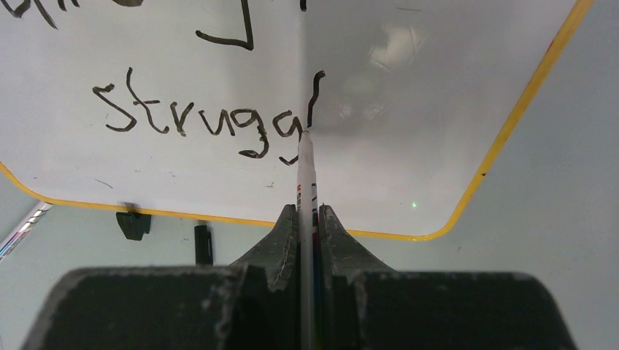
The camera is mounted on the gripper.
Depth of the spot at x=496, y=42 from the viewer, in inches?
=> 5
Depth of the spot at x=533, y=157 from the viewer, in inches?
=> 11
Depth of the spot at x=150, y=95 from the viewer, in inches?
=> 7
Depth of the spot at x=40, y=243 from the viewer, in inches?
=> 11
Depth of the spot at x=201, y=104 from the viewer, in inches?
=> 7
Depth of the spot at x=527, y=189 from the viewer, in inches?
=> 11
